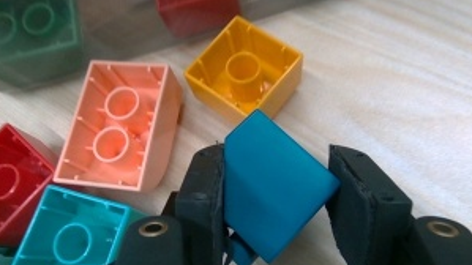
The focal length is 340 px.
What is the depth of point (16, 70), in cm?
13.8
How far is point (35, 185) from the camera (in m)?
0.122
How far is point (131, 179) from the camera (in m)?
0.117
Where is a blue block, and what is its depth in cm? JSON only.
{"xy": [280, 185], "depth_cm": 8.9}
